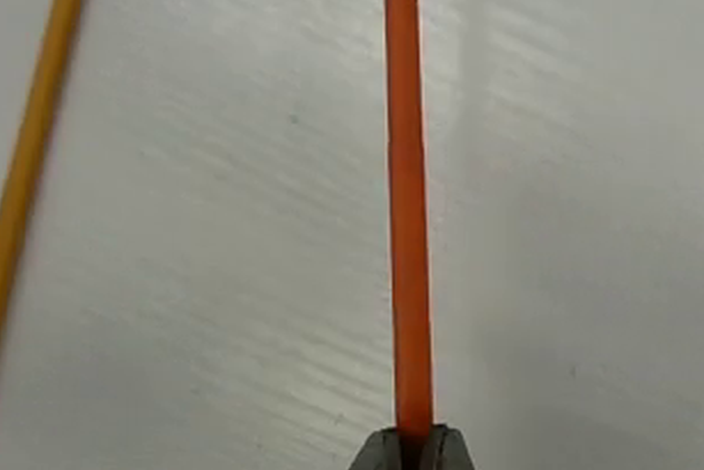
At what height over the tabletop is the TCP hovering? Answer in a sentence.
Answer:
To bring its tips level with the tabletop, the hand must descend 4.2 cm.
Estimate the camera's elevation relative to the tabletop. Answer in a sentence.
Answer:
The lens's height over the tabletop is 18.3 cm.
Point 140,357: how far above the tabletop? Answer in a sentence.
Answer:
Point 140,357 is 0.0 cm above the tabletop.
